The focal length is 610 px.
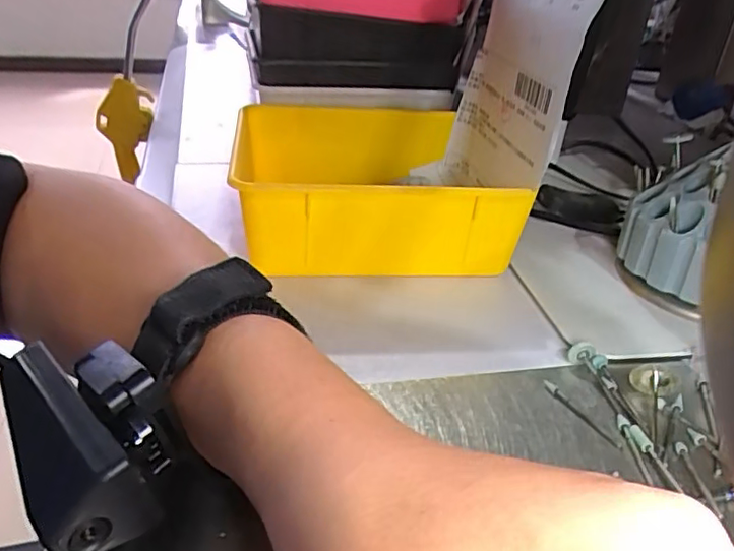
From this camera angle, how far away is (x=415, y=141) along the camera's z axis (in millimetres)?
479

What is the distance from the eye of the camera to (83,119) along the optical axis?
660mm

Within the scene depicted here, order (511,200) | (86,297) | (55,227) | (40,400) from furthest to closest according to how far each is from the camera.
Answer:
(511,200) > (55,227) > (86,297) > (40,400)

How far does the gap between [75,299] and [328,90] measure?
0.319 meters

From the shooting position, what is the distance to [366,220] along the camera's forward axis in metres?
0.338

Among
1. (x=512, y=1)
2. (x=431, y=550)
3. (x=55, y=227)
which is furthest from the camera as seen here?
(x=512, y=1)

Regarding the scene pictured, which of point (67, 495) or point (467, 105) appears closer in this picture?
point (67, 495)

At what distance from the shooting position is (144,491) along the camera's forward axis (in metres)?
0.175

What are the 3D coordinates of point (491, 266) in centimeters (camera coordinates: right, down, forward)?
(7.7, -0.5, 37.3)

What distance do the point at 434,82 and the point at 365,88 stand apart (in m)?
0.065

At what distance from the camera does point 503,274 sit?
14.85 inches

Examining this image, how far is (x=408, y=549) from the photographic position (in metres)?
0.116

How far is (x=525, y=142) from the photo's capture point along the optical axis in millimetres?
368

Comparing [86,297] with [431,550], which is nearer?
[431,550]

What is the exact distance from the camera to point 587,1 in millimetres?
323

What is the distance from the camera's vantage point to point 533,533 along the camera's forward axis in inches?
4.36

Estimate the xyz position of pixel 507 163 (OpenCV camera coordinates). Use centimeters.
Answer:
(9.1, -7.2, 39.1)

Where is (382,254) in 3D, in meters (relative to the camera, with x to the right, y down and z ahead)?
(0.009, -0.012, 0.360)

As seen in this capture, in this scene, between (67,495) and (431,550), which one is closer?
(431,550)

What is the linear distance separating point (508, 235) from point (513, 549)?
26.4 cm

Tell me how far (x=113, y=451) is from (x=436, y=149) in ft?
1.262

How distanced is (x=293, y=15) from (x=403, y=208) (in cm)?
21.4

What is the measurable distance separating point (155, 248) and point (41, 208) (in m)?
0.074
